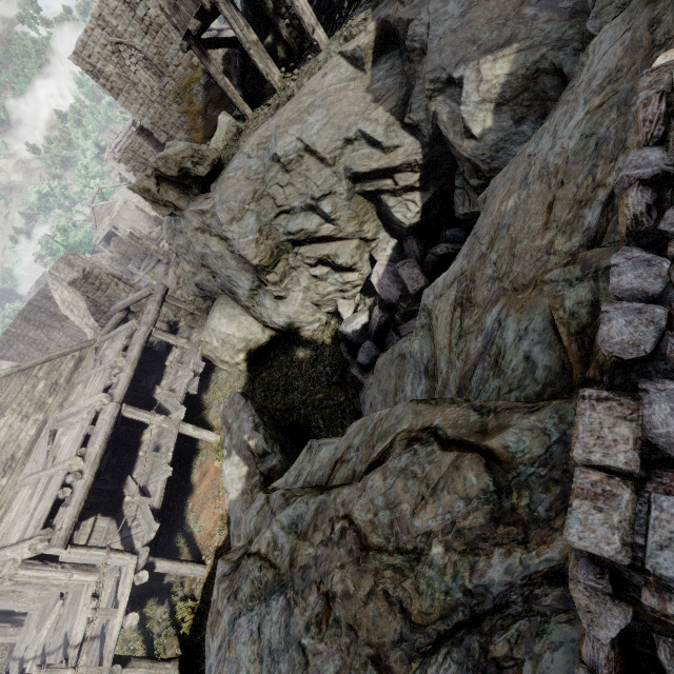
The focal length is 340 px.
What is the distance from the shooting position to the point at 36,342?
33594 millimetres

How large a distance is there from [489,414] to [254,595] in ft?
6.93

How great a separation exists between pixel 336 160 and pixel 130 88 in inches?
873

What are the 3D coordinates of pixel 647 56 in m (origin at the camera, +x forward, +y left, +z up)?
(2.79, -2.56, 2.32)

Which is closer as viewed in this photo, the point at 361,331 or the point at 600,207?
the point at 600,207

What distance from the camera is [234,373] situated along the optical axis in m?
16.1

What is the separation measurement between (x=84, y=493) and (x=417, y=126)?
13.9m

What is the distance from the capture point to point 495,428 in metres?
1.99

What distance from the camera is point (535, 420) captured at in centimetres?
182

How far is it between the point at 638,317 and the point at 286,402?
12.0 metres

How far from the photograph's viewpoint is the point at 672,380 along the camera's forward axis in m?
0.89

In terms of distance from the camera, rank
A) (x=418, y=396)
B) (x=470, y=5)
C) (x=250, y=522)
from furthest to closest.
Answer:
(x=470, y=5) → (x=418, y=396) → (x=250, y=522)

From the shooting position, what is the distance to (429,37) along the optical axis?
7508 mm

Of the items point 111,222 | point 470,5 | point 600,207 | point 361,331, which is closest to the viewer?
point 600,207

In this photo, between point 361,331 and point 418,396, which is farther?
point 361,331

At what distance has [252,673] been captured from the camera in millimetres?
2145

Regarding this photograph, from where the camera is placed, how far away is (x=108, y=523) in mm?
11898

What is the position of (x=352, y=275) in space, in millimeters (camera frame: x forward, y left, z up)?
(11227, -509, 2052)

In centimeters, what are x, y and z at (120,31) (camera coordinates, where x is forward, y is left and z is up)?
(2023, 1299, 1837)

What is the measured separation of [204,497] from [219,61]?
93.9 ft

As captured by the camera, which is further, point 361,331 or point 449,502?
point 361,331

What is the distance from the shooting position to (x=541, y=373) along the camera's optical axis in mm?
2557

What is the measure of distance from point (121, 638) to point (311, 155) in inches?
737
